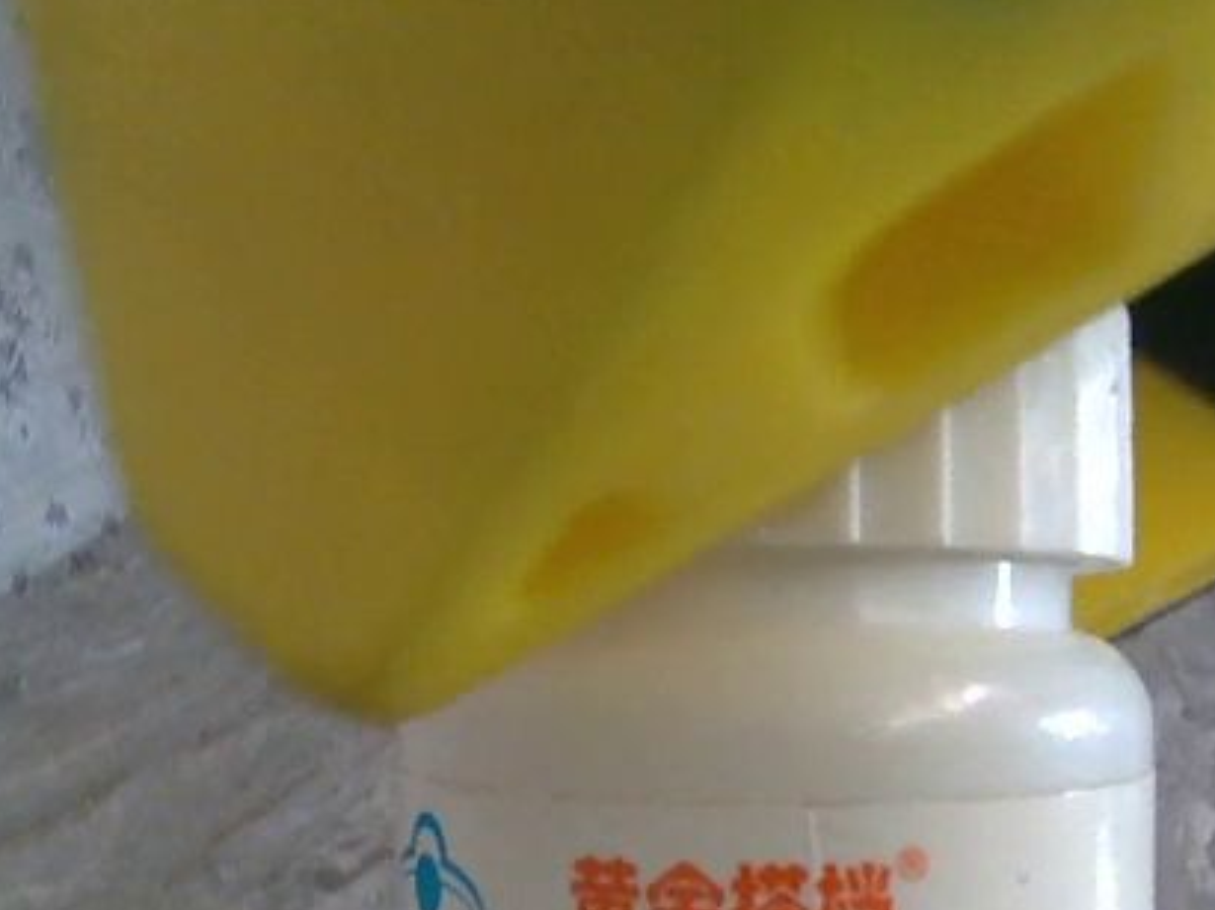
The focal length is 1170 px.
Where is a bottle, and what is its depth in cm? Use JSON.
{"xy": [771, 896], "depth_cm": 5.0}
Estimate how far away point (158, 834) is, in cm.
38.3
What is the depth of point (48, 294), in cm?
50.3
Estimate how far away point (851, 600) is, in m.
0.054
